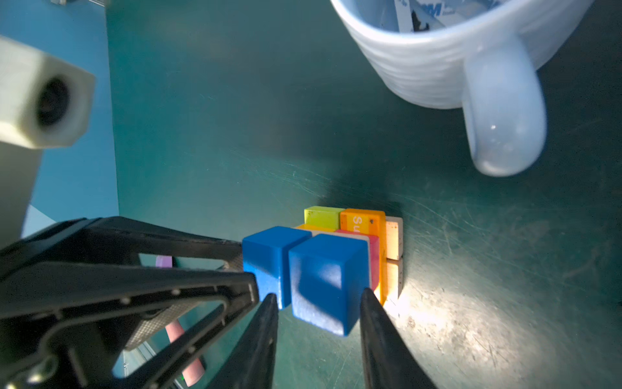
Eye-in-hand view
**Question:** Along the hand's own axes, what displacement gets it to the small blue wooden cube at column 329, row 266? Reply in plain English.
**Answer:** To touch the small blue wooden cube at column 329, row 266, the robot must shift its gripper 0.8 centimeters to the right, 1.4 centimeters up and 0.6 centimeters forward.

